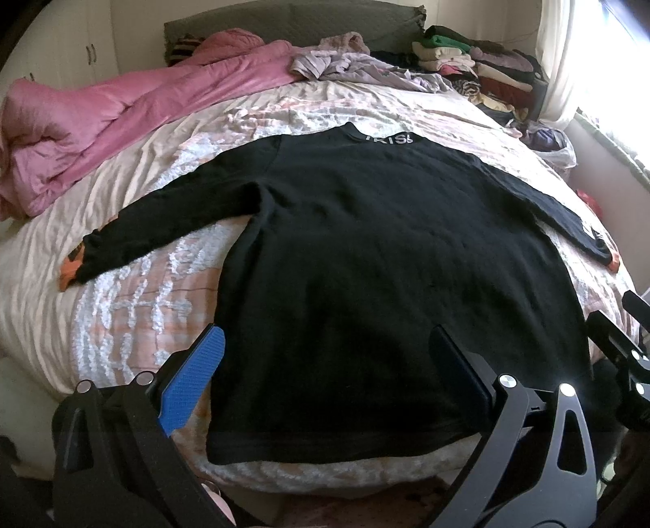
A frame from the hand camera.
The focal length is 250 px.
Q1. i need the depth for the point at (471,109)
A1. 74.0 cm.

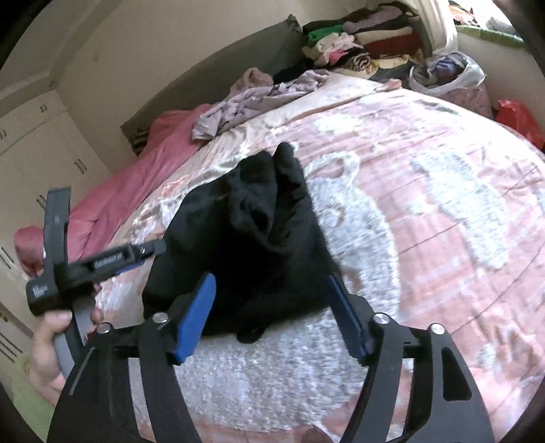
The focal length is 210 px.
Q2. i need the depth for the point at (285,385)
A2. 11.7 cm.

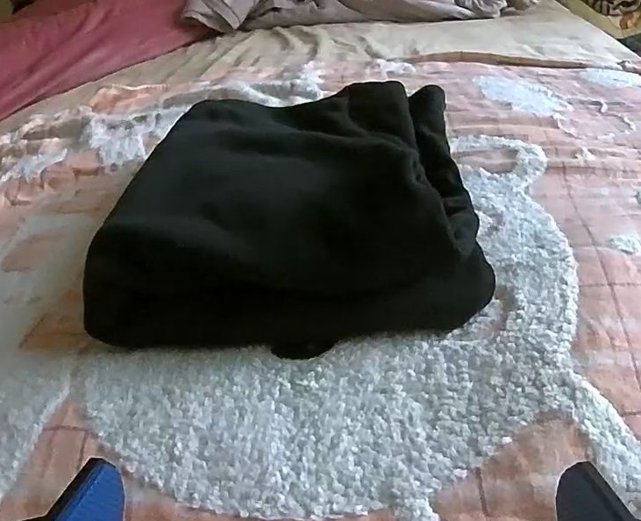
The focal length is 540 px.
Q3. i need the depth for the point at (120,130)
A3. 56.3 cm.

